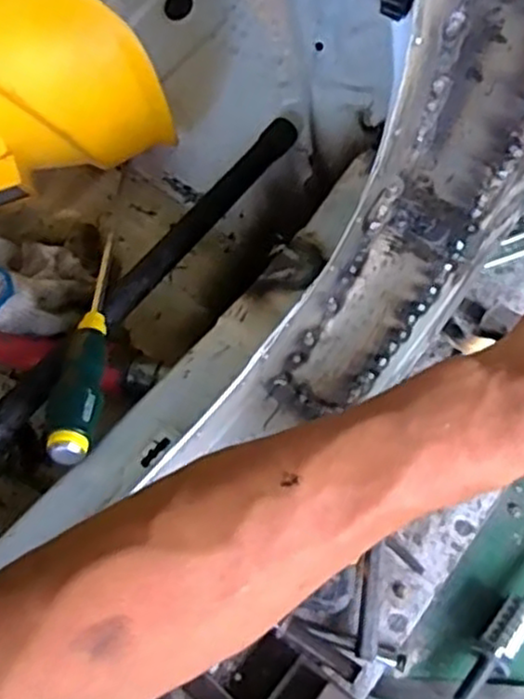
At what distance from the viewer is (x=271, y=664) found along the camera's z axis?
86.3 centimetres

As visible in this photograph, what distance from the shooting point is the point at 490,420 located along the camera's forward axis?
0.298 meters

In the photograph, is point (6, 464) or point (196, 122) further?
point (196, 122)

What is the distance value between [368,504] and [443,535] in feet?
2.247

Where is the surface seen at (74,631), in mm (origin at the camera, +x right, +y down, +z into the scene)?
(-66, 99, 255)

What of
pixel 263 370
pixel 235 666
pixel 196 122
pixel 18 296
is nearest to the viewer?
pixel 263 370

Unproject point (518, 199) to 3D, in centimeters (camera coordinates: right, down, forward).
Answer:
(18.7, -10.9, 52.6)

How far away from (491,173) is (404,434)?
0.762ft

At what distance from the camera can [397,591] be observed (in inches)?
35.44

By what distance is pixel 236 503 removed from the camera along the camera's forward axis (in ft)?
0.917

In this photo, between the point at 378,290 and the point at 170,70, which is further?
the point at 170,70

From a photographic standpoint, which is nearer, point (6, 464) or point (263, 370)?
point (263, 370)

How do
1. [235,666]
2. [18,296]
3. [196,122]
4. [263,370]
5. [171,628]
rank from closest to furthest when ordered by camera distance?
[171,628]
[263,370]
[18,296]
[196,122]
[235,666]

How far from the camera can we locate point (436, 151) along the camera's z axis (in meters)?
0.469

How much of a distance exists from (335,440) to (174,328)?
1.279 feet

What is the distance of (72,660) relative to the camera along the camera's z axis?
255 mm

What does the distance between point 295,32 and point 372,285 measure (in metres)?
0.337

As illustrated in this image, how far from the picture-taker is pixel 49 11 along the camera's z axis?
54.4 cm

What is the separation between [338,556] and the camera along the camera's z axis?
0.957ft

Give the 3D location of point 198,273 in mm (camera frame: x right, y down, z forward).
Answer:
(-60, -72, 677)

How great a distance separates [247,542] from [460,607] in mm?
1236

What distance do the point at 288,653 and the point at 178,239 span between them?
52.8cm

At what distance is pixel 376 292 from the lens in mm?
517
